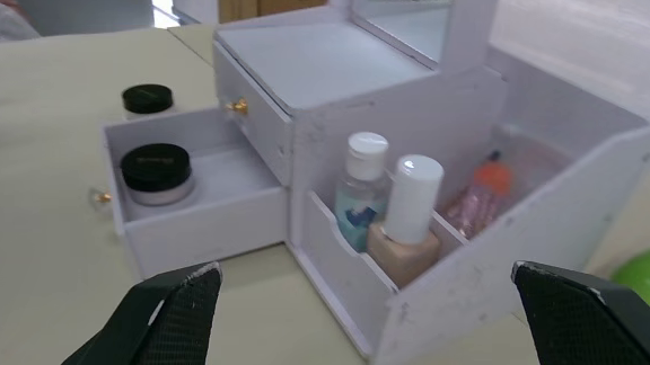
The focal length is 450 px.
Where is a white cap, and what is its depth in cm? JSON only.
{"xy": [413, 196], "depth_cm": 22.3}
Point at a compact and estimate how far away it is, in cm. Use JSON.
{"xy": [157, 168], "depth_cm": 33.1}
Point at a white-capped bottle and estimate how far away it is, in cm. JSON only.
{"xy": [403, 245], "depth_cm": 24.1}
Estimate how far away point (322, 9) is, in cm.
38.6
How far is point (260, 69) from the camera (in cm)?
29.4
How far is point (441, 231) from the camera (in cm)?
25.0
